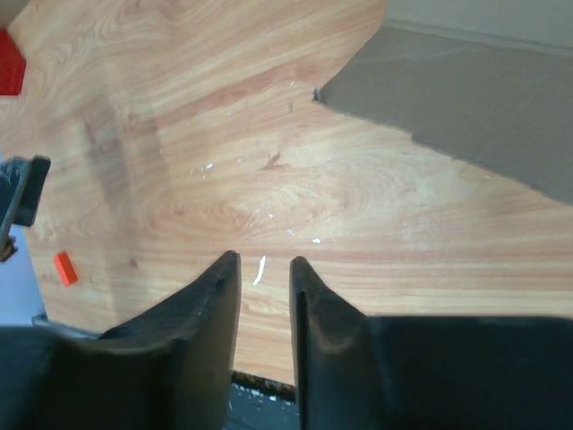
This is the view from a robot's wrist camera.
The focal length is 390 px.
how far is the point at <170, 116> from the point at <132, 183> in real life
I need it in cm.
10.8 centimetres.
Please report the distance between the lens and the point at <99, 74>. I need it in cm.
42.0 centimetres.
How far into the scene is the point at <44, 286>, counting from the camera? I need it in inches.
26.5 inches.
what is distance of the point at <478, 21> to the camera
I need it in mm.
204 millimetres.
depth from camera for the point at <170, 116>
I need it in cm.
36.7 centimetres.
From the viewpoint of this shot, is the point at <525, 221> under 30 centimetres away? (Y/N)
Y.
